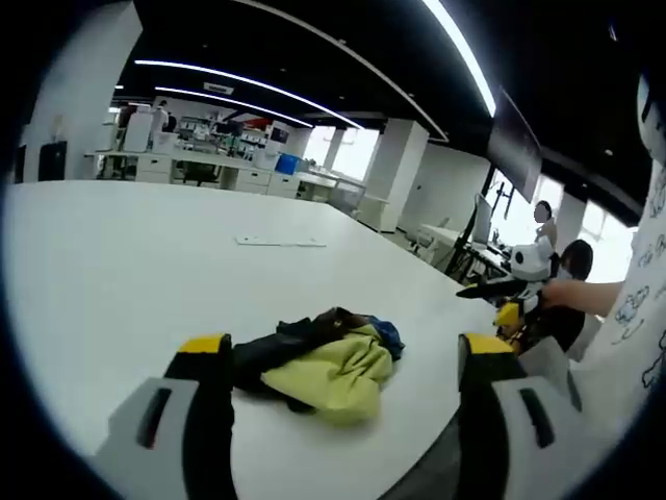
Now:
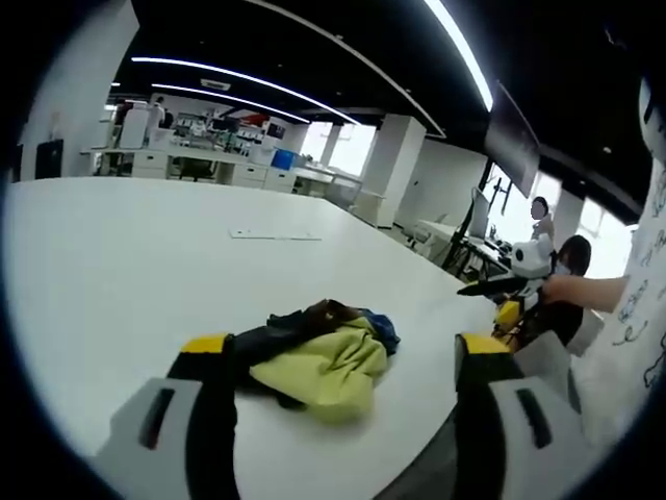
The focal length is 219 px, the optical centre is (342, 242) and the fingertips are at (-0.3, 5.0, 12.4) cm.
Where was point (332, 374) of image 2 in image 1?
[341, 379]
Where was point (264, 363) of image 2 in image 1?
[276, 369]
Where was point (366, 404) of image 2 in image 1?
[373, 408]
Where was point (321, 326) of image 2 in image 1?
[329, 333]
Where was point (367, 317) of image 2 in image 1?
[373, 324]
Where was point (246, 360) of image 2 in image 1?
[257, 367]
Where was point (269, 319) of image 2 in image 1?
[278, 326]
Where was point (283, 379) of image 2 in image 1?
[294, 384]
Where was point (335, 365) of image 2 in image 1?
[343, 370]
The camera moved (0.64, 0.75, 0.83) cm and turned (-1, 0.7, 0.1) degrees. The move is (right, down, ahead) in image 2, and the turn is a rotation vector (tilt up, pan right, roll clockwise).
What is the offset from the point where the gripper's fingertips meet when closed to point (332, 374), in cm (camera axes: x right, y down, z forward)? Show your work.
In image 1: (341, 379)
Lens distortion: too large to triangulate
Depth by eye ≈ 21.7 cm
Right of the camera ≈ -1.2 cm
Down from the camera ≈ 15.0 cm
From the fingertips = (right, down, depth) − fingertips = (-1.2, 15.0, 21.7) − (-0.3, 5.0, 12.4) = (-0.9, 10.0, 9.3) cm
Would closing now pinch that exact spot? no
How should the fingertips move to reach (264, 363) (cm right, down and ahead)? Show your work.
In image 1: (276, 369)
Lens distortion: noticeable, but triangulation still works here
Corrected for the turn = (276, 369) rotated by (1, -0.7, -0.1) degrees = (274, 365)
Disparity in x = 274 − 264 = 10 px
Pixels from centre = 274 − 342 = -68 px
Depth = (focal length × move right − pixels from centre × move ahead) / disparity = (219 × 0.64 − (-68) × 0.83) / 10 = (140.16 − (-56.44)) / 10 = 196.6 / 10 = 19.7 cm
Right of the camera ≈ -8.3 cm
Down from the camera ≈ 12.8 cm
From the fingertips = (right, down, depth) − fingertips = (-8.3, 12.8, 19.7) − (-0.3, 5.0, 12.4) = (-8.0, 7.8, 7.3) cm
Would closing now pinch that exact spot? no
